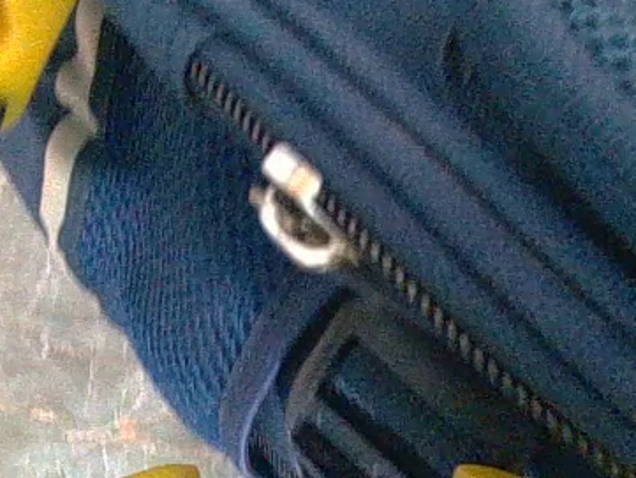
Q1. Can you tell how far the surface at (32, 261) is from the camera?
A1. about 30.9 centimetres

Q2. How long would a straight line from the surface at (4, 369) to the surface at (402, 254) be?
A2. about 26.9 centimetres

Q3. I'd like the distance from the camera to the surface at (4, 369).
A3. about 29.4 centimetres

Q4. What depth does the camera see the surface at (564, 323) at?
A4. about 6.7 centimetres

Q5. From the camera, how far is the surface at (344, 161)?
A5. about 7.3 centimetres

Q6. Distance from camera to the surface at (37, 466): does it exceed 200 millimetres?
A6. yes

